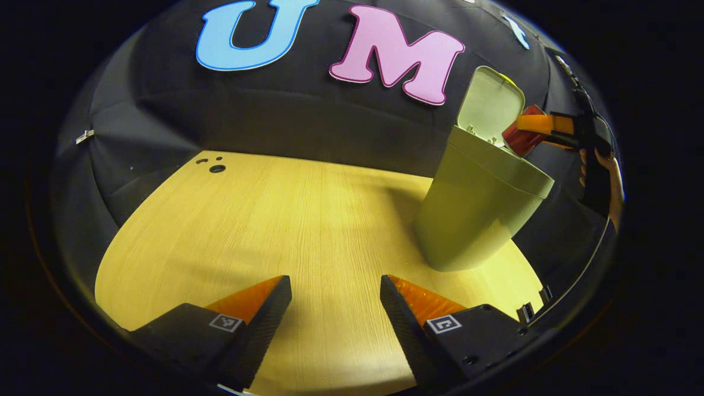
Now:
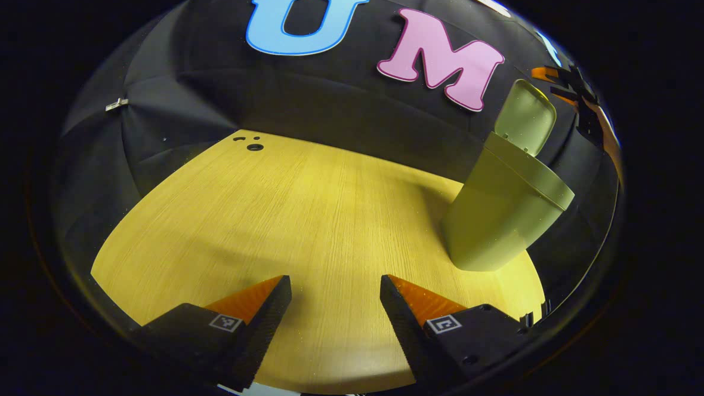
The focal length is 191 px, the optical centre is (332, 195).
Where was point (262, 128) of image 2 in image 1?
[224, 146]
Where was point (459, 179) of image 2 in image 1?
[428, 175]
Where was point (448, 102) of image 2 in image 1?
[408, 99]
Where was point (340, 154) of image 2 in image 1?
[304, 164]
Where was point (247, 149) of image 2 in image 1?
[210, 171]
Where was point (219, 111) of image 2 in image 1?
[180, 134]
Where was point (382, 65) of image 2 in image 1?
[334, 69]
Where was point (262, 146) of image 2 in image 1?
[224, 167]
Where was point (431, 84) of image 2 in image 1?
[388, 82]
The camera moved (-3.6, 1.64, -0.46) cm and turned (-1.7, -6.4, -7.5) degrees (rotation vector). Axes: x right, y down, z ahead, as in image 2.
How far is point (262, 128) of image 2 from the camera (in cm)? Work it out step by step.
Same point in image 1: (224, 146)
Lens distortion: too large to triangulate
Depth by eye ≈ 62.0 cm
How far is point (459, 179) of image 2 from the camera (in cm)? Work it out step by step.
Same point in image 1: (428, 175)
Lens distortion: too large to triangulate
Depth by eye ≈ 62.3 cm
